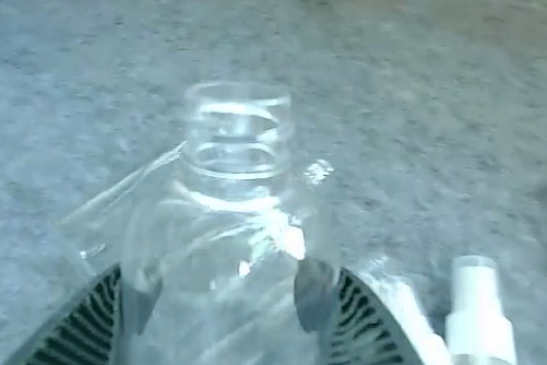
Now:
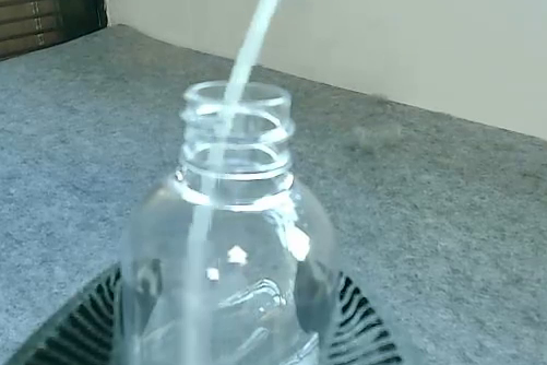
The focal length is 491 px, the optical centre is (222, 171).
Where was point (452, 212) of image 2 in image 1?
[411, 62]
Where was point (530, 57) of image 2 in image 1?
out of view
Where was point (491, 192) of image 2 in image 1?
[452, 39]
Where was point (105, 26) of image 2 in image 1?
out of view
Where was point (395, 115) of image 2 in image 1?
out of view
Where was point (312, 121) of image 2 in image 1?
out of view
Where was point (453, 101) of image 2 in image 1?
out of view
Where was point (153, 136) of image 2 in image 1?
out of view
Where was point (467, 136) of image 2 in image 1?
out of view
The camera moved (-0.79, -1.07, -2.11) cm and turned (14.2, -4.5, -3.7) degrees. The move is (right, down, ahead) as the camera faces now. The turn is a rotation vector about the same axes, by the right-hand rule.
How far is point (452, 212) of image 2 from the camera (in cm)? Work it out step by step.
Same point in image 1: (411, 62)
Lens distortion: small
Without the rotation = (411, 62) rotated by (-14.2, 4.5, 3.7) degrees = (455, 198)
Shift in y = 198 − 212 = -14 px
Pixels from centre = 198 − 171 = 27 px
Depth = (focal length × move down − pixels from centre × move ahead) / shift = (491 × (-1.07) − 27 × (-2.11)) / (-14) = (-525.37 − (-56.97)) / (-14) = -468.4 / (-14) = 33.5 cm
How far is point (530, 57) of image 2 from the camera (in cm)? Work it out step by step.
Same point in image 1: out of view, so can't triangulate
Depth ≈ 40.6 cm
